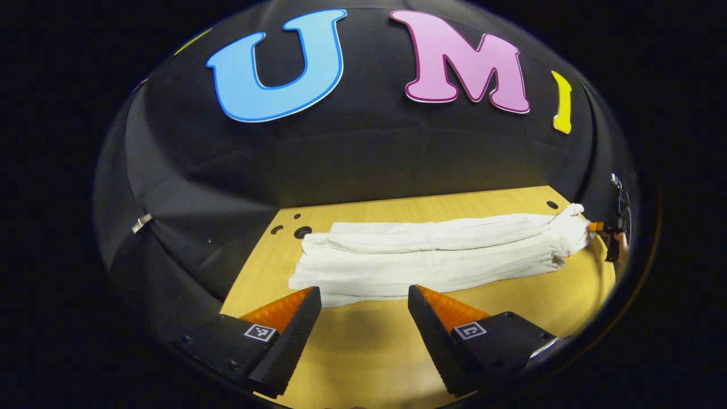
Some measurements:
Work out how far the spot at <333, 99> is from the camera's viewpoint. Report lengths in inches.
11.6 inches.
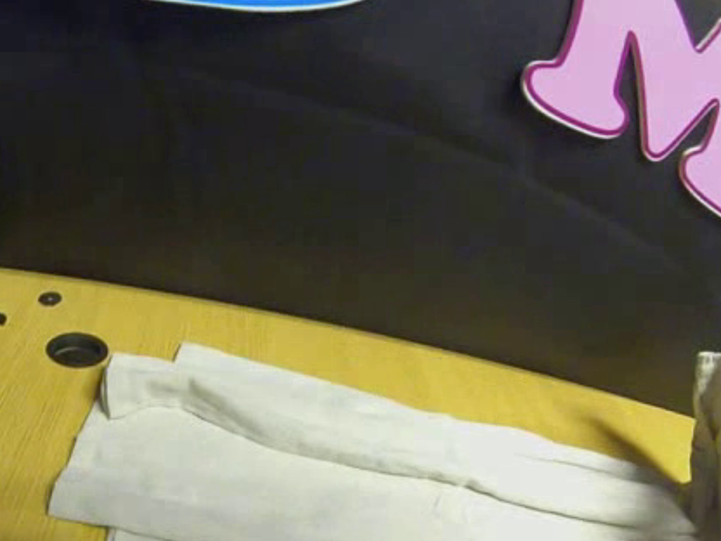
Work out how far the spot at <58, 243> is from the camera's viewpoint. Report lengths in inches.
19.6 inches.
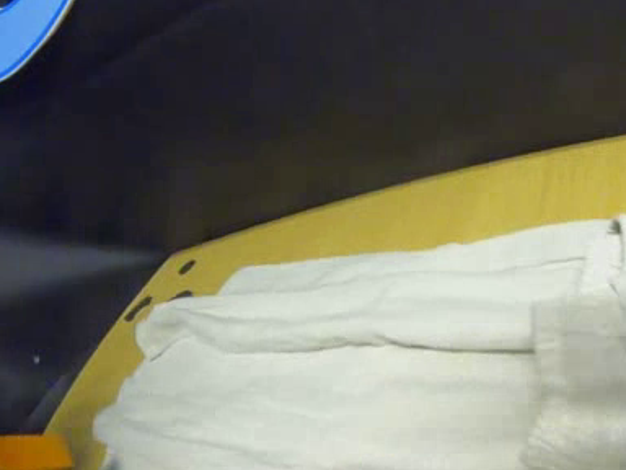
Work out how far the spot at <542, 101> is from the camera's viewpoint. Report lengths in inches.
15.6 inches.
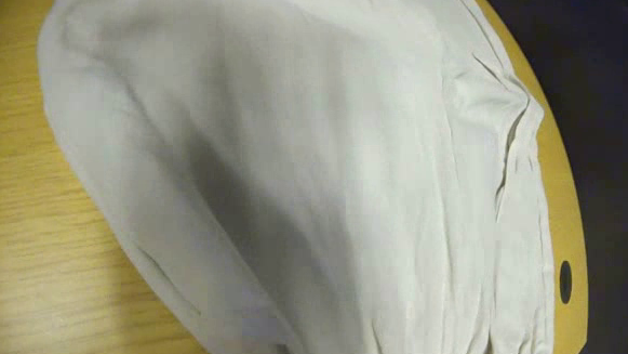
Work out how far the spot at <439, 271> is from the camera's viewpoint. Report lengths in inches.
6.7 inches.
